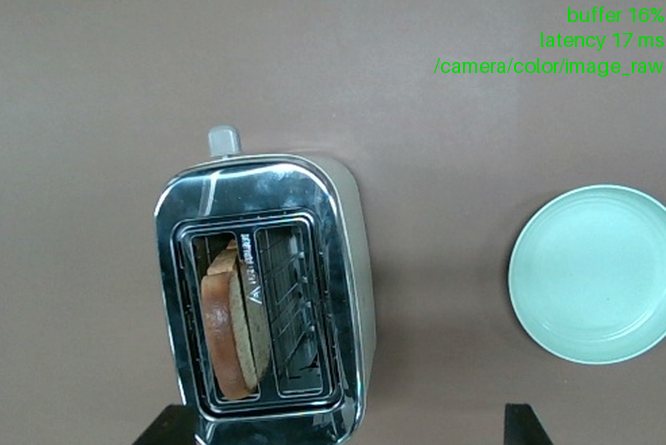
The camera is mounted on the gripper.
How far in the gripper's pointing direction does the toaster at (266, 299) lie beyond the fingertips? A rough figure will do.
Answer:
~261 millimeters
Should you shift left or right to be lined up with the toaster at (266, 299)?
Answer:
left
